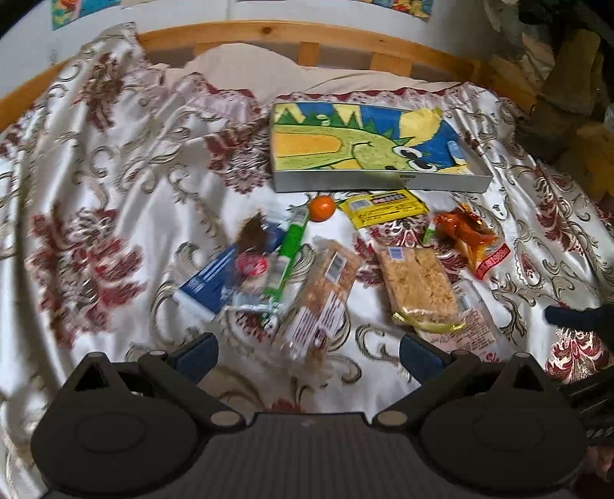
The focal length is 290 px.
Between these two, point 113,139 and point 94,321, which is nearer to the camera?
point 94,321

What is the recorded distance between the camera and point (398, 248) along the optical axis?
30.8 cm

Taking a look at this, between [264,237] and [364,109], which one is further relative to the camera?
[364,109]

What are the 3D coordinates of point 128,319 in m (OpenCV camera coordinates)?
(-0.156, 0.045, 0.207)

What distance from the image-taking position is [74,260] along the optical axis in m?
0.216

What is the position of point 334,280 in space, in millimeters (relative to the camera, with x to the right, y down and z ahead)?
(23, 12, 259)

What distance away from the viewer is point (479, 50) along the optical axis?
0.575 m

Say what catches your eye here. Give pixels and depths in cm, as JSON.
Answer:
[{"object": "crumpled orange-and-red wrapper", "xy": [470, 238], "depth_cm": 30.2}, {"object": "patterned satin bedspread", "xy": [114, 161], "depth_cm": 33.4}, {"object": "small orange fruit", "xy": [321, 208], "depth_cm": 32.5}, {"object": "blue flat packet", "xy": [216, 276], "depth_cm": 25.3}, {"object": "pale pillow", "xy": [245, 63], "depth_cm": 49.7}, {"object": "wooden bed rail", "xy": [307, 42], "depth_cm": 53.2}]

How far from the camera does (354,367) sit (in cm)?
23.4

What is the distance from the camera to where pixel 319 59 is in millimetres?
574

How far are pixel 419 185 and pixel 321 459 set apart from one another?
40.1 cm

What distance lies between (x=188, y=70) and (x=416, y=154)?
19.49 inches

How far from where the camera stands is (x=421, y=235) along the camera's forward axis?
342mm

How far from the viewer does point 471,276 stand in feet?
1.034

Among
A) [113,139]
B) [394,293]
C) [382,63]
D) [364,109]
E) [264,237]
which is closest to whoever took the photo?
[394,293]

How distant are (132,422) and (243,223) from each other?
0.959 feet

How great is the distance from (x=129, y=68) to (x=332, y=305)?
22.64 inches

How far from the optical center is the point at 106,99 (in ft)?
1.050
